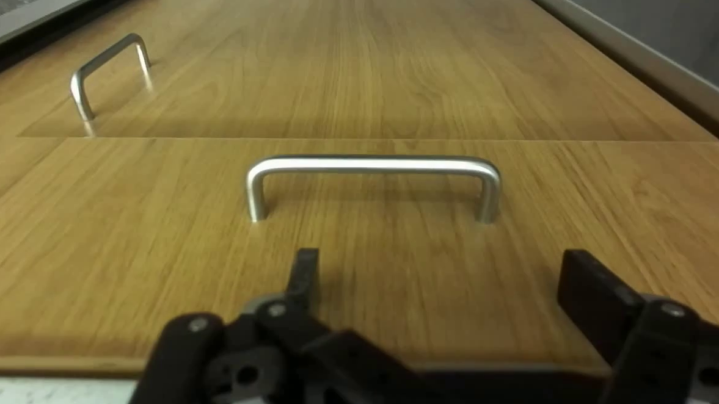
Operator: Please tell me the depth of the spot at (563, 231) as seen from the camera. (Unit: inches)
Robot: 8.2 in
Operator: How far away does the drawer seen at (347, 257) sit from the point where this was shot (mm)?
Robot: 193 mm
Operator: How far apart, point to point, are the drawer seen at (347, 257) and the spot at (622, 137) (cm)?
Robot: 22.1 cm
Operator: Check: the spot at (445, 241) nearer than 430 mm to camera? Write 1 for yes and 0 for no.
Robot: 1
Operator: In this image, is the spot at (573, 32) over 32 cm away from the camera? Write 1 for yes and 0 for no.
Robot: 1
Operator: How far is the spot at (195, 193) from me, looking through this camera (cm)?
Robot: 22.9 cm
